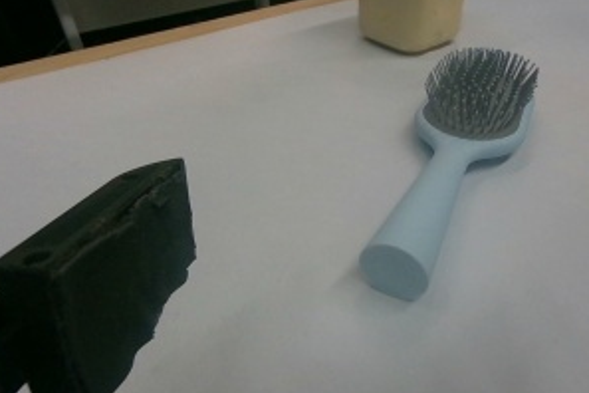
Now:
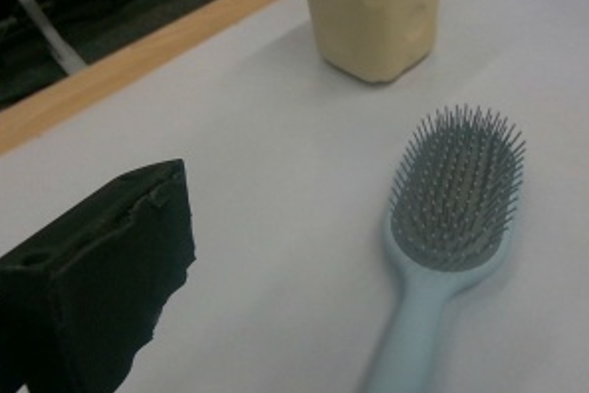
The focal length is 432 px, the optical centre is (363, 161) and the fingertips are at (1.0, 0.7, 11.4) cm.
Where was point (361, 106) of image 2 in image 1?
[394, 66]
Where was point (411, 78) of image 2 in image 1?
[437, 54]
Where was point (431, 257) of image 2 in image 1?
[458, 128]
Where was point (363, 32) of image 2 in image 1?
out of view
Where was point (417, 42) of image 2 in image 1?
[445, 22]
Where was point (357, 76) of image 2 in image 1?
[392, 46]
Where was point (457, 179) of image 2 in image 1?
[481, 84]
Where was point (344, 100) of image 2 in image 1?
[379, 61]
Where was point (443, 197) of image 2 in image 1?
[469, 94]
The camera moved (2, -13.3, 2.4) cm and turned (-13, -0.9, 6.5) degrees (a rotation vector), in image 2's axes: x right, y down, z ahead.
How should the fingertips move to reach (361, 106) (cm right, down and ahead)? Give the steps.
Match in image 1: (394, 66)
Lens distortion: small
Corrected for the turn = (394, 66) rotated by (13, 0.9, -6.5) degrees = (386, -48)
Shift in y = -48 − 106 = -154 px
Pixels from centre = -48 − 161 = -209 px
Depth = (focal length × move down − pixels from centre × move ahead) ÷ shift = (432 × (-13.3) − (-209) × 2.4) ÷ (-154) = (-5745.6 − (-501.6)) ÷ (-154) = -5244 ÷ (-154) = 34.1 cm
Right of the camera = (x − centre x) × depth ÷ focal length = (361 − 363) × 34.1 ÷ 432 = -0.2 cm
Down from the camera = (y − centre y) × depth ÷ focal length = (106 − 161) × 34.1 ÷ 432 = -4.3 cm
From the fingertips = (right, down, depth) − fingertips = (-0.2, -4.3, 34.1) − (1.0, 0.7, 11.4) = (-1.2, -5.0, 22.7) cm
Between the fingers? no
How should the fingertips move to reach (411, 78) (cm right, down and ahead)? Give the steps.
Match in image 1: (437, 54)
Lens distortion: small
Corrected for the turn = (437, 54) rotated by (13, 0.9, -6.5) degrees = (431, -68)
Shift in y = -68 − 78 = -146 px
Pixels from centre = -68 − 161 = -229 px
Depth = (focal length × move down − pixels from centre × move ahead) ÷ shift = (432 × (-13.3) − (-229) × 2.4) ÷ (-146) = (-5745.6 − (-549.6)) ÷ (-146) = -5196 ÷ (-146) = 35.6 cm
Right of the camera = (x − centre x) × depth ÷ focal length = (411 − 363) × 35.6 ÷ 432 = 4.0 cm
Down from the camera = (y − centre y) × depth ÷ focal length = (78 − 161) × 35.6 ÷ 432 = -6.8 cm
From the fingertips = (right, down, depth) − fingertips = (4.0, -6.8, 35.6) − (1.0, 0.7, 11.4) = (3.0, -7.5, 24.2) cm
Between the fingers? no
